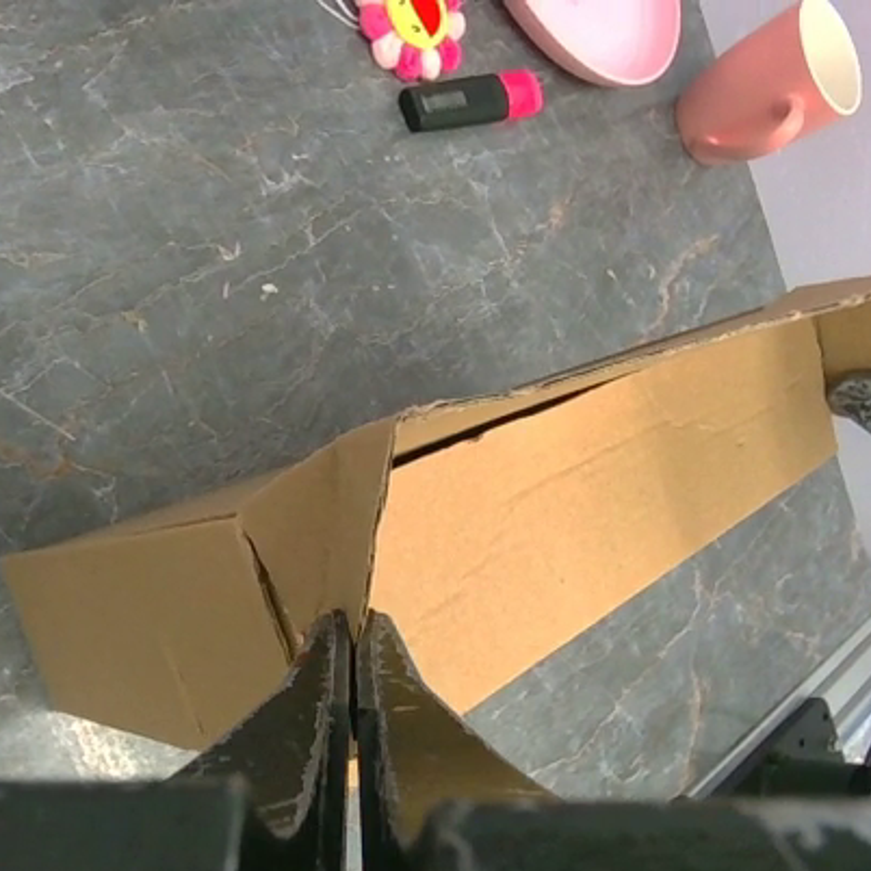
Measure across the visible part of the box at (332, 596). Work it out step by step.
Physical size ~ 30.5 cm
Edges: (53, 697), (830, 418)
Apparent size = sqrt((830 - 53)**2 + (697 - 418)**2) = 826 px
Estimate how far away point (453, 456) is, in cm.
19.2
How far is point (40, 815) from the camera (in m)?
0.034
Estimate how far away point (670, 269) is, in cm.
60.1
